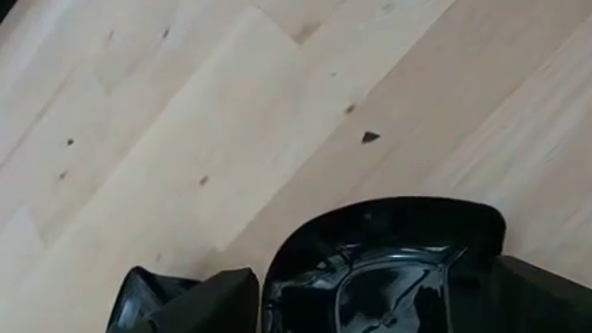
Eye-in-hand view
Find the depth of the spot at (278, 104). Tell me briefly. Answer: About 0.225 m from the camera.
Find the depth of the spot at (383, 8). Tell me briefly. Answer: I'd say 0.204 m.
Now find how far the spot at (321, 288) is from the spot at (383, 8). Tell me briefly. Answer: It comes to 0.128 m.
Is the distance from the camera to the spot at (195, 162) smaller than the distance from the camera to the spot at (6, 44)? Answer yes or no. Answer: yes
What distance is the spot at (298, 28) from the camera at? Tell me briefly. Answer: 0.229 m.
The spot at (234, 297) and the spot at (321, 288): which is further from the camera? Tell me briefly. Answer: Farther: the spot at (321, 288)
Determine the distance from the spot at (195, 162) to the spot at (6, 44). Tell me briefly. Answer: roughly 0.255 m
